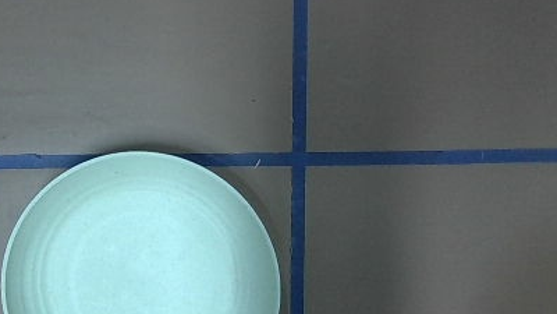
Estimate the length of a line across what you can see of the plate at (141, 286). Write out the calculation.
True span ≈ 20.1 cm
Edges: (2, 288), (280, 288)
Span in the image = 280 - 2 = 278 px
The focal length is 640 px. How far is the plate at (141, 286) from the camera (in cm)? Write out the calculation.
Distance = focal length * true span / span in the image = 640 * 20.1 / 278 = 46.3 cm
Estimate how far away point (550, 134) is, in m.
0.460
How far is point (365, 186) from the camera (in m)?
0.469
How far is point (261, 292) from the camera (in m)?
0.466
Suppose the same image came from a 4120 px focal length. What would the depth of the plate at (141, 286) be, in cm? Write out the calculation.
Distance = focal length * true span / span in the image = 4120 * 20.1 / 278 = 297.9 cm
